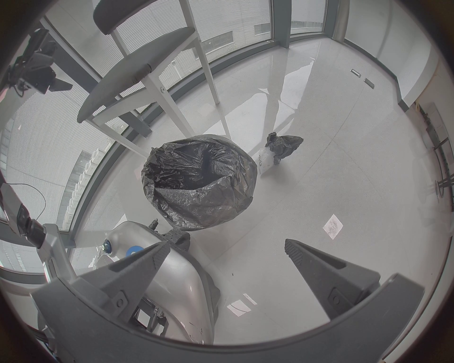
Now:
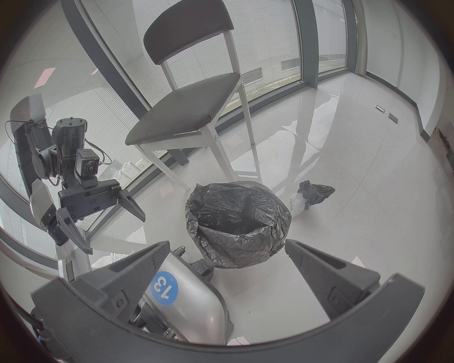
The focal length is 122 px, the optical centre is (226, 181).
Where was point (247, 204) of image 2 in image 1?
[206, 159]
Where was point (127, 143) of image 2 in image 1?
[79, 120]
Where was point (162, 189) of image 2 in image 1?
[129, 166]
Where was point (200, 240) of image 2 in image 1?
[159, 203]
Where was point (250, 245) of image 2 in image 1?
[209, 198]
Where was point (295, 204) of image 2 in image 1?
[264, 159]
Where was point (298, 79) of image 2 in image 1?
[268, 38]
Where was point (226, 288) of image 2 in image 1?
[206, 253]
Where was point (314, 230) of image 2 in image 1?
[286, 185]
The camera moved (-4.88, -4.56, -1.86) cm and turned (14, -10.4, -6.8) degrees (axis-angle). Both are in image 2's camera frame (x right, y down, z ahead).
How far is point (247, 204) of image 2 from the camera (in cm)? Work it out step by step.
In image 1: (206, 159)
Lens distortion: small
Without the rotation = (206, 159) rotated by (-14, 10.4, 6.8) degrees = (229, 188)
Shift in x = 229 - 247 = -18 px
Pixels from centre = 229 - 226 = 3 px
Depth = (focal length * move right - pixels from centre * move ahead) / shift = (122 * (-4.88) - 3 * (-1.86)) / (-18) = (-595.36 - (-5.58)) / (-18) = -589.78 / (-18) = 32.8 cm
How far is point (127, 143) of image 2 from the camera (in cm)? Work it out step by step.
In image 1: (79, 120)
Lens distortion: too large to triangulate
Estimated depth ≈ 34.8 cm
